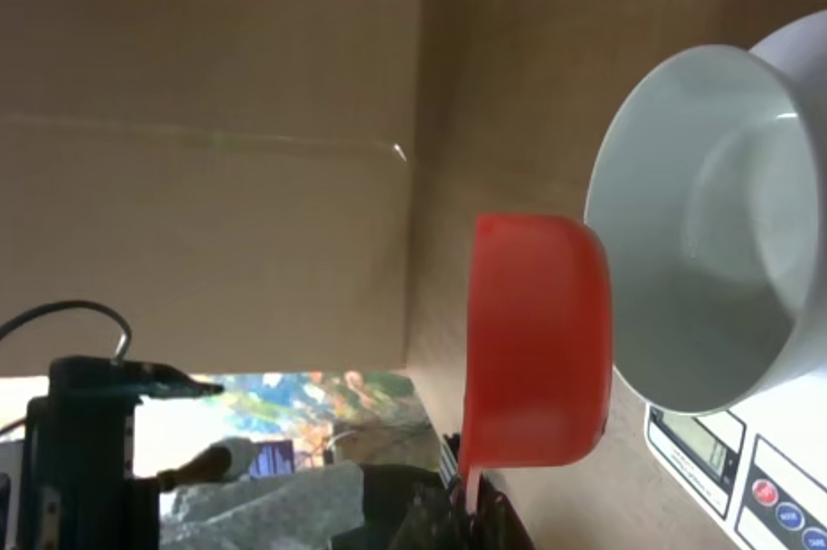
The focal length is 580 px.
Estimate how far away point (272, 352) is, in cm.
101.0
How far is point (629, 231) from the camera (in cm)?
24.8
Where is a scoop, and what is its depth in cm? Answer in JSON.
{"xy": [538, 361], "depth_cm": 10.5}
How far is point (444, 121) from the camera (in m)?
0.782
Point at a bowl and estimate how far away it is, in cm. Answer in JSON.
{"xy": [744, 215], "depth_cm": 22.0}
